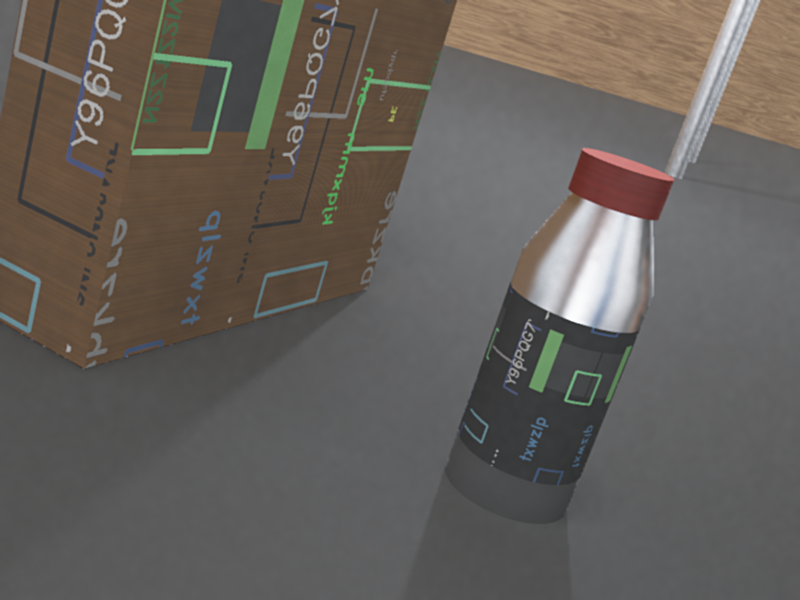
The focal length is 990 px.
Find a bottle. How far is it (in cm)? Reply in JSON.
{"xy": [561, 343], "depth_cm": 30.4}
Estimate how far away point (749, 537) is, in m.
0.365
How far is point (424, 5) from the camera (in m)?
0.437
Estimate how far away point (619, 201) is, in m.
0.297
